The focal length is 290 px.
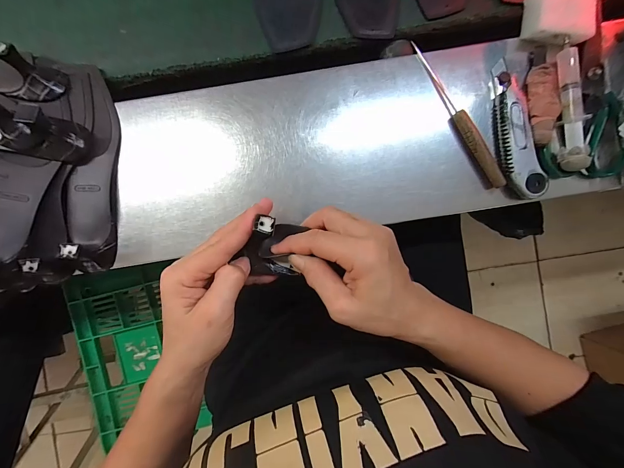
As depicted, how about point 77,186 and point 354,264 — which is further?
point 77,186

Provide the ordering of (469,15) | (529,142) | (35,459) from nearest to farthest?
(529,142) < (469,15) < (35,459)

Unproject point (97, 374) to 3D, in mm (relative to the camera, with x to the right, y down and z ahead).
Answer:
(-427, 281, 582)

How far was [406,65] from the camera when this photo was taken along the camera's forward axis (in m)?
0.356

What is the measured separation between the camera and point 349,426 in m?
0.191

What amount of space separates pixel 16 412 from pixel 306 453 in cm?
78.9

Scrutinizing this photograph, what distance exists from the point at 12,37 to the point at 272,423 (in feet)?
1.807

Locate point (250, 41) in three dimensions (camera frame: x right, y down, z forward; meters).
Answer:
(-0.078, -0.246, 0.373)

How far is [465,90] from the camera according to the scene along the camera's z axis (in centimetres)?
35.7

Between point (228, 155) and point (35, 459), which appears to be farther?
point (35, 459)

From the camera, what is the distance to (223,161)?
13.81 inches

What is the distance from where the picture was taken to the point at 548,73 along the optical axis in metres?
0.339

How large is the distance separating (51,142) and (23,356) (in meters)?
0.585

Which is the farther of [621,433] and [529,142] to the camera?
[529,142]

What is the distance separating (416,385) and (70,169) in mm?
417

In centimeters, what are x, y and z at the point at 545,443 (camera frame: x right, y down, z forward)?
(16.3, 14.6, 20.4)

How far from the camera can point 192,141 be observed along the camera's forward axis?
13.83 inches

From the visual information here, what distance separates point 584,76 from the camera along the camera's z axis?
348mm

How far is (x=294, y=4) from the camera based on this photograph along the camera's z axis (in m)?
0.371

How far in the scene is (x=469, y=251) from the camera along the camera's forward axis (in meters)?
1.330

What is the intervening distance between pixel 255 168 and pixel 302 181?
0.059m

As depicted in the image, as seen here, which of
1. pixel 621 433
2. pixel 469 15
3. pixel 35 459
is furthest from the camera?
pixel 35 459

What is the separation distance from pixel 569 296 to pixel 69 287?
5.235 feet
